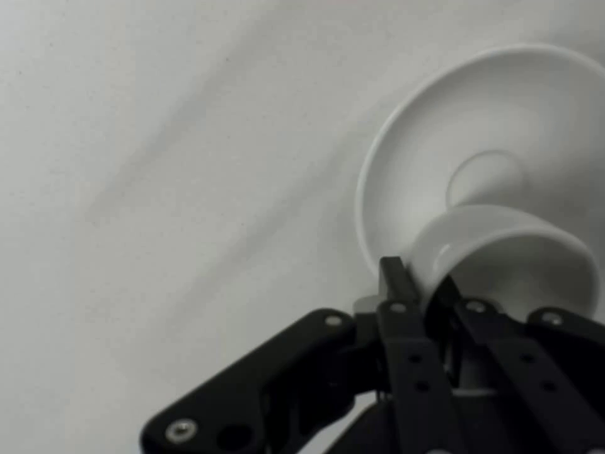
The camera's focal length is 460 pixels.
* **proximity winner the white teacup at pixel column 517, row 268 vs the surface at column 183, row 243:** white teacup at pixel column 517, row 268
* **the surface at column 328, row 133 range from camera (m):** 0.189
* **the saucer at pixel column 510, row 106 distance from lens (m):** 0.180
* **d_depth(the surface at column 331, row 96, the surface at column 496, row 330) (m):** 0.071
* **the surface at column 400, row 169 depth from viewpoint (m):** 0.189
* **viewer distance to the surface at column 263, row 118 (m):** 0.186
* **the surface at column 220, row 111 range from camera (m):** 0.184
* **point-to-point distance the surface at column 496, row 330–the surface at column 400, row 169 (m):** 0.092
